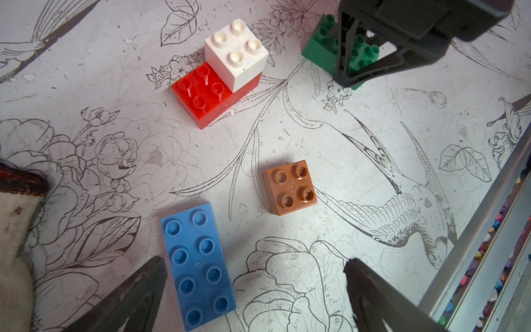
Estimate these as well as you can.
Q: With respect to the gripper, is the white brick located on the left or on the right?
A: Left, no doubt.
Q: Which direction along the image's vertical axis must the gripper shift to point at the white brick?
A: Up, in the camera frame.
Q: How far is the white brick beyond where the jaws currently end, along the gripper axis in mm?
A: Estimated 84mm.
